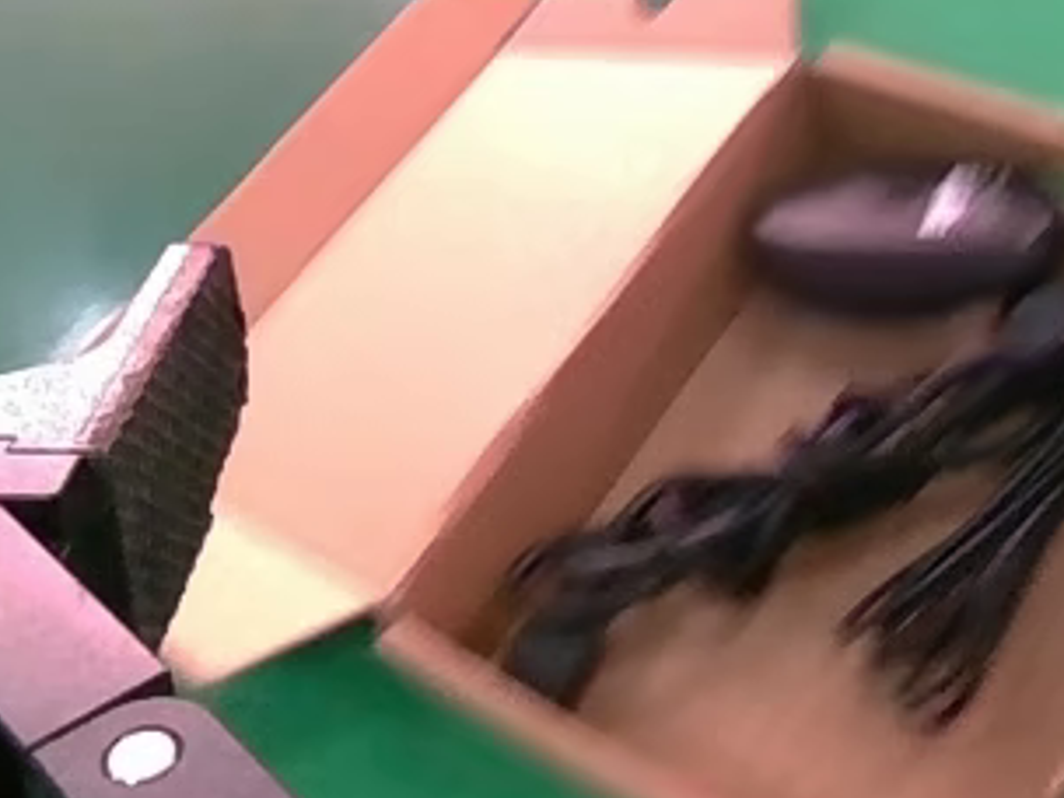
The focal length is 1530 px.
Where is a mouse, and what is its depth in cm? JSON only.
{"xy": [897, 236], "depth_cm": 49.2}
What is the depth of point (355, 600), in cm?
45.2
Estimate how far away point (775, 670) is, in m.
0.44
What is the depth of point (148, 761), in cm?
8.5
